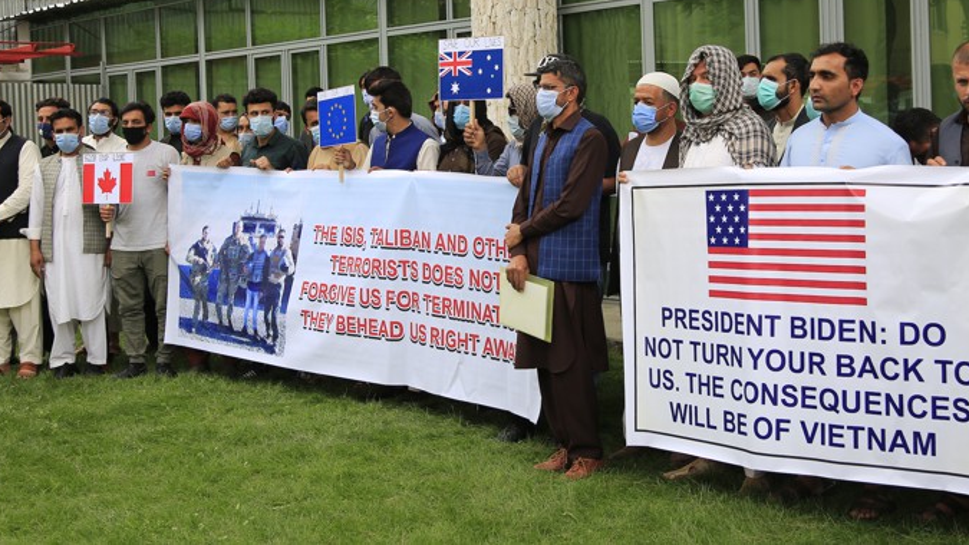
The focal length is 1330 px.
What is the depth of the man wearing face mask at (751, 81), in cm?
802.3
